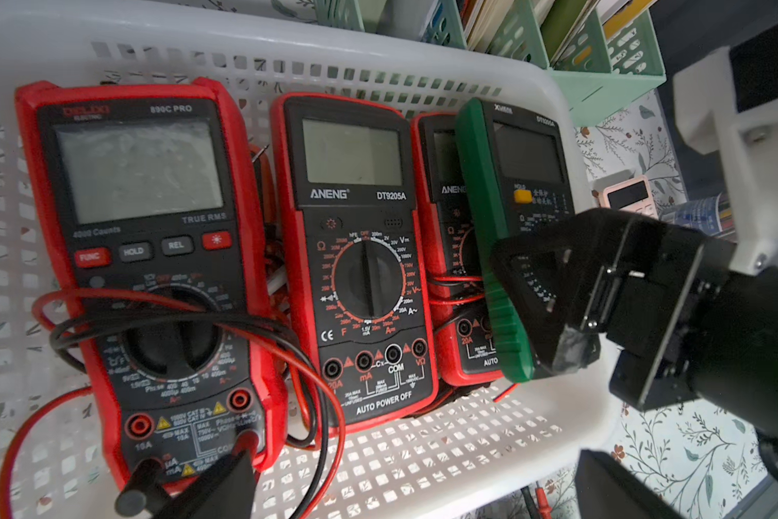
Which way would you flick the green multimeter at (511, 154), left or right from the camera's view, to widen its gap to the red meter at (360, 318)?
right
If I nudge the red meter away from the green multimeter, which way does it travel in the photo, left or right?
left
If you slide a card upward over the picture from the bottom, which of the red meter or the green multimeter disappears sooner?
the red meter
